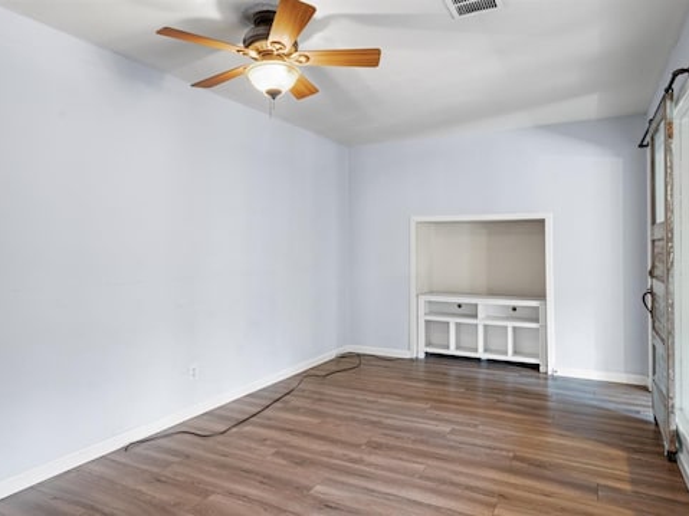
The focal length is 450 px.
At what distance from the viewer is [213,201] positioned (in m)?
3.81

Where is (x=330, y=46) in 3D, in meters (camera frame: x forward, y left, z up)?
(2.85, 0.09, 1.34)

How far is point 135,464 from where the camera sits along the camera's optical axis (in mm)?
2804

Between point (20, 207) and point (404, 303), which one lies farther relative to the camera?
point (404, 303)

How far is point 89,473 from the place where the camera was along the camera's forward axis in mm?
2709

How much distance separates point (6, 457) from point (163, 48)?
2585 mm

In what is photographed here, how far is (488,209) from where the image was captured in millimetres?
4946

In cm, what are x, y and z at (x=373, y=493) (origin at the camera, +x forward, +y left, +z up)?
(241, -16, -127)

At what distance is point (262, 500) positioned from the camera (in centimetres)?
237

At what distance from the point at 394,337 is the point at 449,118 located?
2626 mm

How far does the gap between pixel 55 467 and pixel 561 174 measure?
4870 mm

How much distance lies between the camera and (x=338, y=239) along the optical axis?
5.60 meters

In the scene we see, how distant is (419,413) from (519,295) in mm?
2414

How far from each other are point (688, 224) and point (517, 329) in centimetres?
270

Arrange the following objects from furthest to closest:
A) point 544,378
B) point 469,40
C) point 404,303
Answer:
1. point 404,303
2. point 544,378
3. point 469,40

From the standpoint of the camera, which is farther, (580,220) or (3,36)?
(580,220)

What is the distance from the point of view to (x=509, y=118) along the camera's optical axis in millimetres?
4421

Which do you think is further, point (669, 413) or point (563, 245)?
point (563, 245)

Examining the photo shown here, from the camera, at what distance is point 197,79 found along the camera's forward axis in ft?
11.5

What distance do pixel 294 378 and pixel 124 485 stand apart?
2167 mm

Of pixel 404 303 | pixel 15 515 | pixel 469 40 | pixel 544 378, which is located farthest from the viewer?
pixel 404 303

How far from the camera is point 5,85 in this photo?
250cm

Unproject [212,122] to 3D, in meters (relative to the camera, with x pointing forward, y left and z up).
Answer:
(3.79, 1.11, 1.14)
